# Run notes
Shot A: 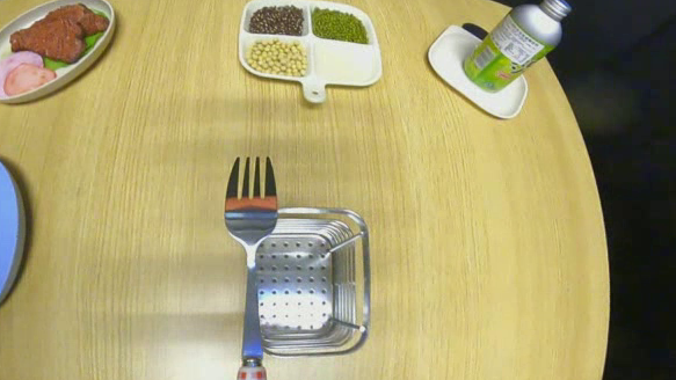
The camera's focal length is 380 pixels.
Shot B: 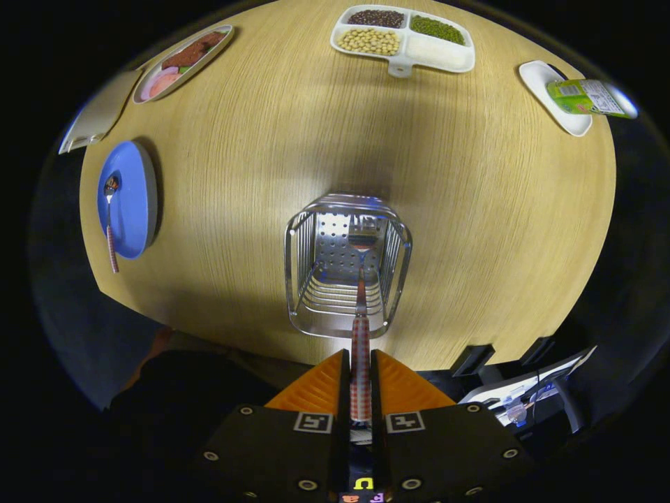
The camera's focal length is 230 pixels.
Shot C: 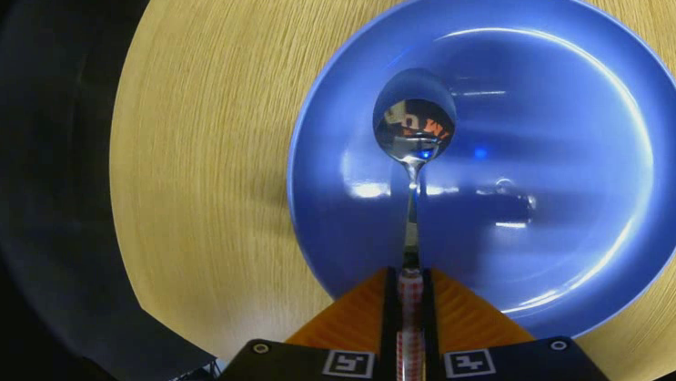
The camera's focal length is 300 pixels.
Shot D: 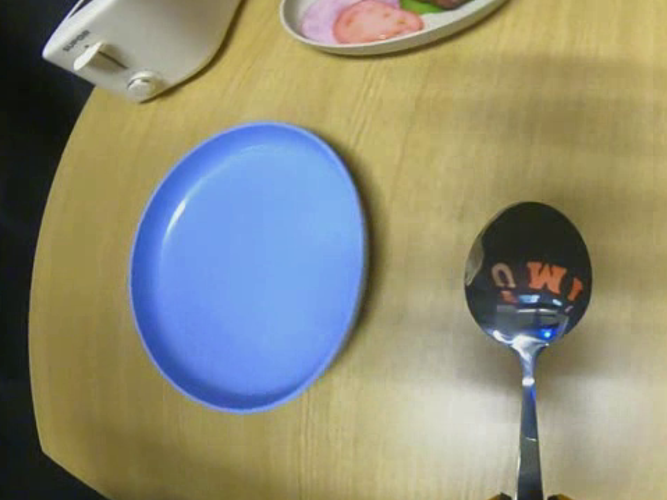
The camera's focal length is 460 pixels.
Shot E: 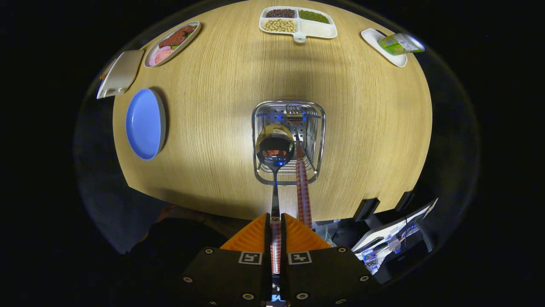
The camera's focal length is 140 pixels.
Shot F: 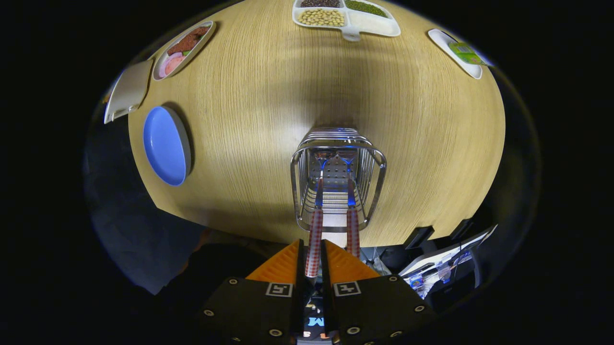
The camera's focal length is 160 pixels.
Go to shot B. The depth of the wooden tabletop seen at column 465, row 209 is 0.193 m.
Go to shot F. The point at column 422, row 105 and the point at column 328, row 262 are 0.226 m apart.
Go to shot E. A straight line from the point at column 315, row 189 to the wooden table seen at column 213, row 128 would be 0.242 m long.
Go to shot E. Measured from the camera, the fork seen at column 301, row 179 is 0.148 m away.
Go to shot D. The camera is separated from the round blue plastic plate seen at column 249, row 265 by 0.313 m.
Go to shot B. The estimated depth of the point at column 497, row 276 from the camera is 0.219 m.
